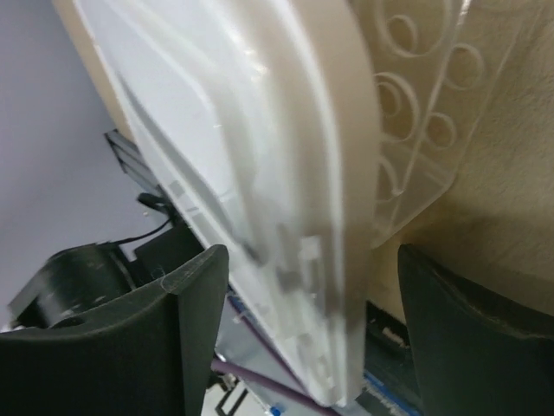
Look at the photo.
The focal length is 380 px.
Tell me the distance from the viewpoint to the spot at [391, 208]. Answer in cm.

The camera sees the spot at [391, 208] at a depth of 13.5 centimetres.

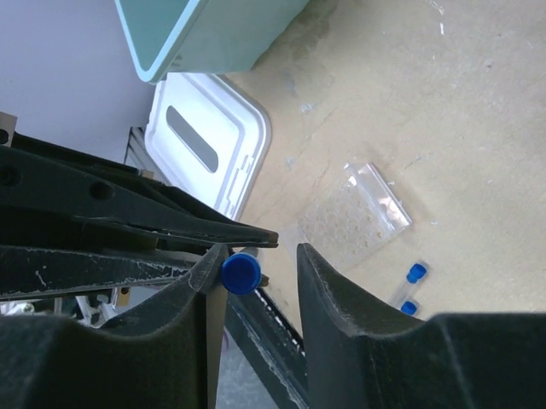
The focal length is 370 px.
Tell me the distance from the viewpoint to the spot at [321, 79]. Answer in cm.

The camera sees the spot at [321, 79] at a depth of 41.1 centimetres.

